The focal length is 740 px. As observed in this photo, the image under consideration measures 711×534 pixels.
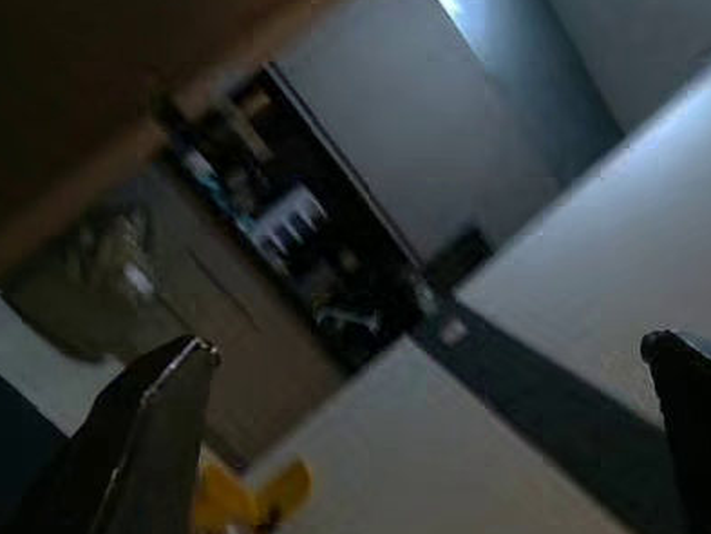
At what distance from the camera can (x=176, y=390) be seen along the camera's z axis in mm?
97

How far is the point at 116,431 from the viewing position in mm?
82

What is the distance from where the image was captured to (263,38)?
1251 mm

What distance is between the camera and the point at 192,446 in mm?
105

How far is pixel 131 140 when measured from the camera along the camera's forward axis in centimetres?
123.1

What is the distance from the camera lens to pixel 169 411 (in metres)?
0.093
